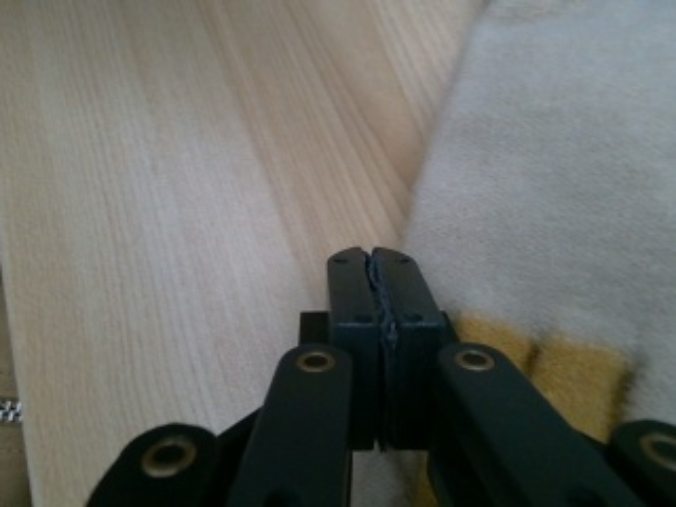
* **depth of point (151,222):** 5 in
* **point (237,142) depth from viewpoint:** 5 in
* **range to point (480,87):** 5 in
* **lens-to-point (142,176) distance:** 5 in
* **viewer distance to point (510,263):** 4 in
